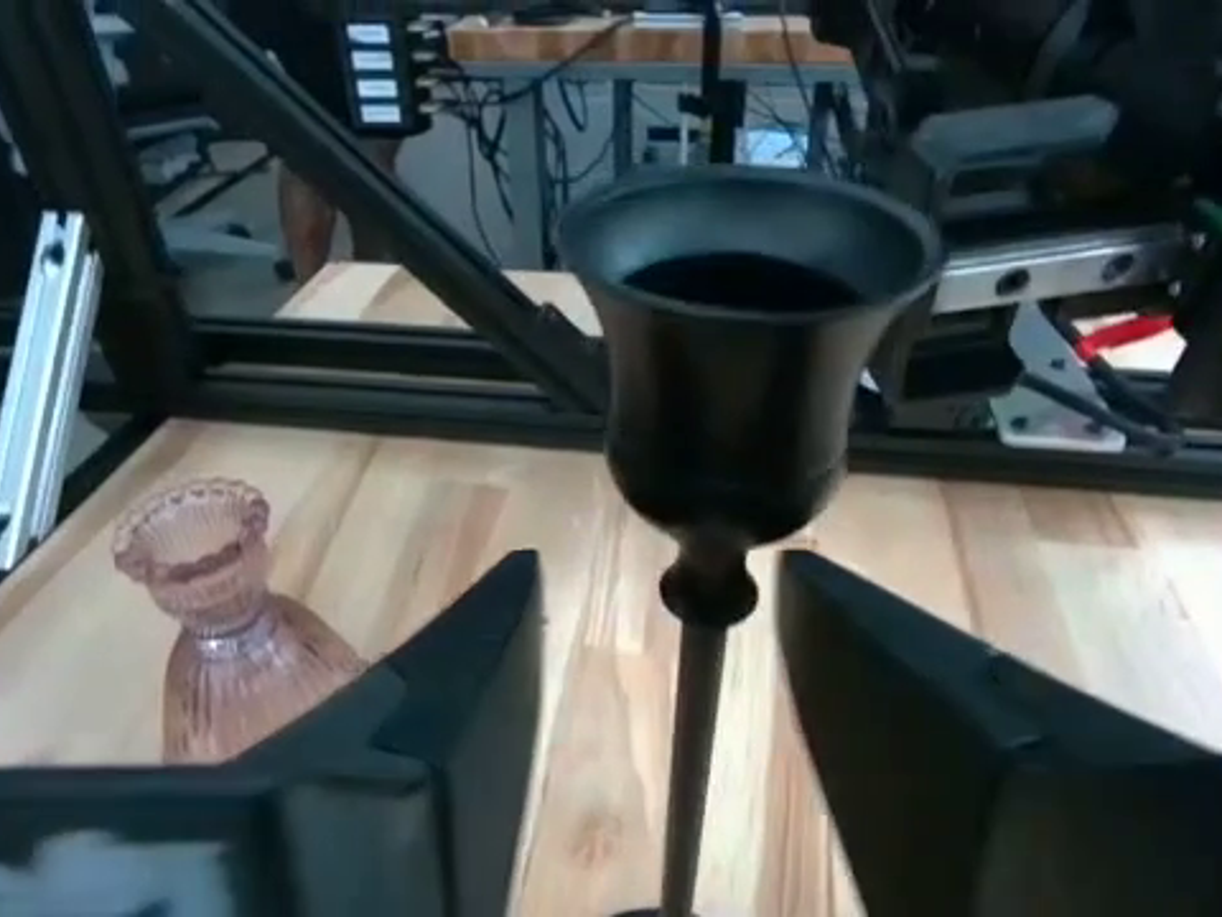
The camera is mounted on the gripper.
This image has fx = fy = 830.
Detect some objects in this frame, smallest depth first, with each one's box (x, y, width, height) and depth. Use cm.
- black candle holder: [560, 166, 382, 751]; 7.0 cm
- pink glass vase: [112, 479, 255, 285]; 23.4 cm
- wooden workbench: [448, 15, 402, 51]; 118.2 cm

